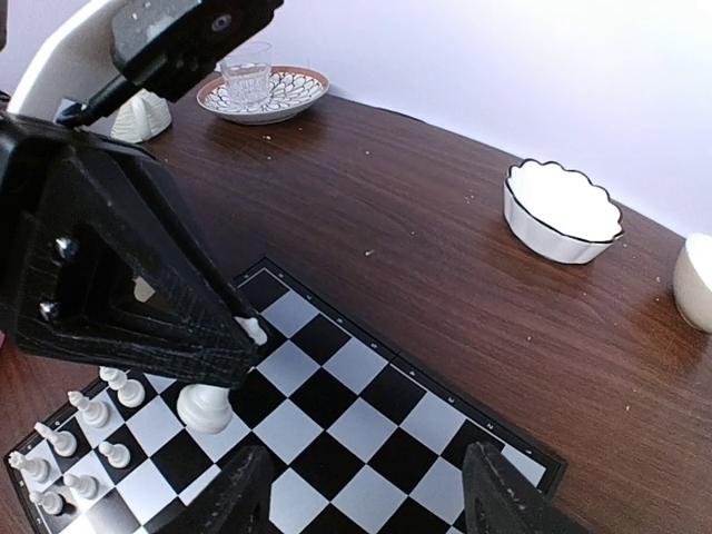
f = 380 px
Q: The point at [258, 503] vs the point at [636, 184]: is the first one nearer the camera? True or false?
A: true
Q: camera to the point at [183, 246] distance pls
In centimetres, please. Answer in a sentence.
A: The point at [183, 246] sits 10.7 centimeters from the camera.
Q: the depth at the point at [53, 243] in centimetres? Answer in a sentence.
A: The point at [53, 243] is at a depth of 7.9 centimeters.
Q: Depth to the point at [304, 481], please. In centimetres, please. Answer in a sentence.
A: The z-distance from the camera to the point at [304, 481] is 19.0 centimeters.
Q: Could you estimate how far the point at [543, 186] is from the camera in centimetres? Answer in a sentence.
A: The estimated depth of the point at [543, 186] from the camera is 40.0 centimeters.
